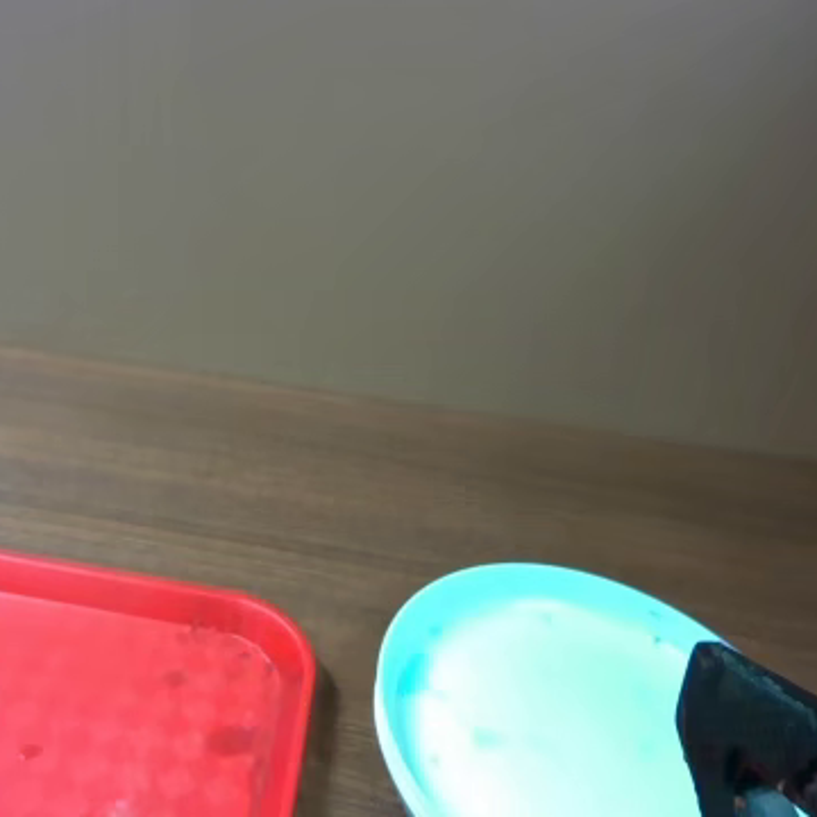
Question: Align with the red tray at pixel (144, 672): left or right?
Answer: Left for the red tray at pixel (144, 672).

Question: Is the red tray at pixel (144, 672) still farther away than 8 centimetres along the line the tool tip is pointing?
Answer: Yes.

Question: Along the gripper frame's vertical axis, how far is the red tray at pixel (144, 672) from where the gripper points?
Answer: Move 17.6 centimetres down.

